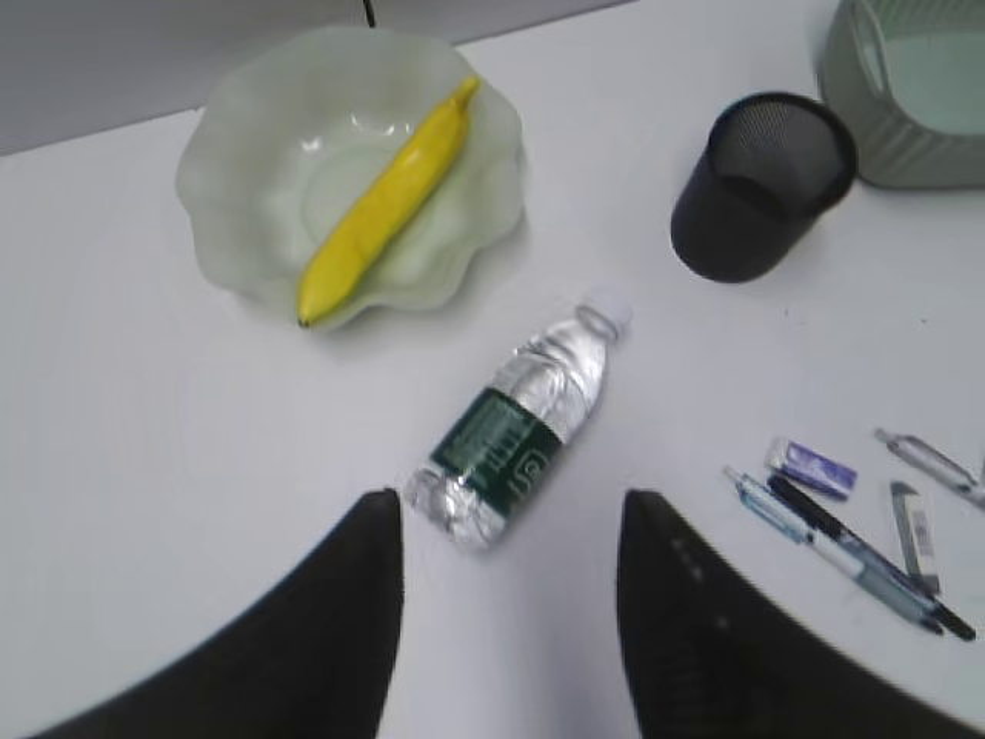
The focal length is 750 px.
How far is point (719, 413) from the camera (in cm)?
47.7
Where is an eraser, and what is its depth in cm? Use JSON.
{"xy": [798, 462], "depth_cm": 45.8}
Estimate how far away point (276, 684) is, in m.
0.069
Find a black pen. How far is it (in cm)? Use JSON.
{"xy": [781, 488], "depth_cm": 45.6}
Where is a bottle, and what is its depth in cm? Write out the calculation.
Position in the image: (477, 478)
Edges: (439, 526), (624, 301)
Span in the image = √((624 - 439)² + (526 - 301)²) = 291 px
Physical span ≈ 17.2 cm
Depth = focal length × physical span / span in the image = 750 × 17.2 / 291 = 44.3 cm
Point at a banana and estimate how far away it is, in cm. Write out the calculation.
Position in the image: (397, 193)
Edges: (297, 315), (467, 106)
Span in the image = √((467 - 297)² + (315 - 106)²) = 269 px
Physical span ≈ 17.2 cm
Depth = focal length × physical span / span in the image = 750 × 17.2 / 269 = 48.0 cm
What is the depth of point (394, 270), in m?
0.500
